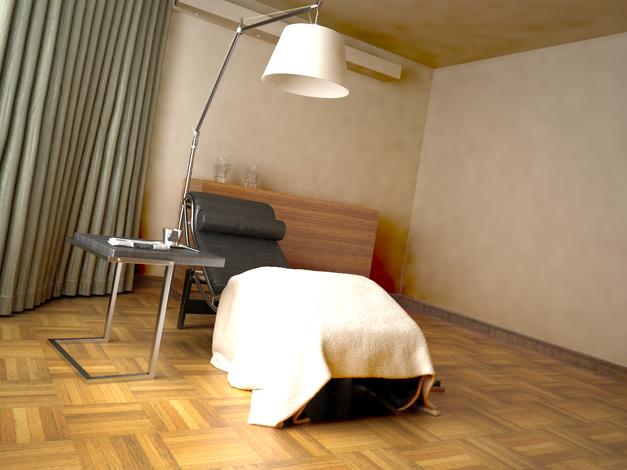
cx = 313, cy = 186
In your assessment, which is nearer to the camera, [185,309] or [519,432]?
[519,432]

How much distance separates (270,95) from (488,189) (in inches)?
82.9

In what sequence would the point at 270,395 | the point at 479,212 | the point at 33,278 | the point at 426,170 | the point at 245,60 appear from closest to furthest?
the point at 270,395 → the point at 33,278 → the point at 245,60 → the point at 479,212 → the point at 426,170

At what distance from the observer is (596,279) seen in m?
3.90

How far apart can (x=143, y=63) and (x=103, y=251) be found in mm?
1959

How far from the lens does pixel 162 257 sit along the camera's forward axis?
226 centimetres

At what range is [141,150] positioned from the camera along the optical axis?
383 centimetres

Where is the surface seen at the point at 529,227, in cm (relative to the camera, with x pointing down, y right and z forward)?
(34, 177, 443)

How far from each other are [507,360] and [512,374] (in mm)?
371

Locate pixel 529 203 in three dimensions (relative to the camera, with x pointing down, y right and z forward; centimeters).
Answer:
(14, 178, 446)

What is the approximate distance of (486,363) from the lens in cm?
349

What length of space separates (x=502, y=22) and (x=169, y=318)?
3259 millimetres

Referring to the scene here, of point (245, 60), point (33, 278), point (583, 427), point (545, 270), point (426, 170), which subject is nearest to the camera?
point (583, 427)

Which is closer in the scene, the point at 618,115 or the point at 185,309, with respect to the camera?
the point at 185,309

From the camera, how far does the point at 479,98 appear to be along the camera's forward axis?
510cm

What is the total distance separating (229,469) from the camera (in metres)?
1.60

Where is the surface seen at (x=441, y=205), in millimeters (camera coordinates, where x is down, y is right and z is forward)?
(186, 1249, 5292)

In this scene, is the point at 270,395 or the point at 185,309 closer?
the point at 270,395

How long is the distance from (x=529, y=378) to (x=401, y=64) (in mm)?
3256

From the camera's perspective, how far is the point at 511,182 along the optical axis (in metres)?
4.64

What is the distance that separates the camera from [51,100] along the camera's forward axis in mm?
2905

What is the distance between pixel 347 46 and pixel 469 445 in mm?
3549

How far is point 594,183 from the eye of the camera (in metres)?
4.02
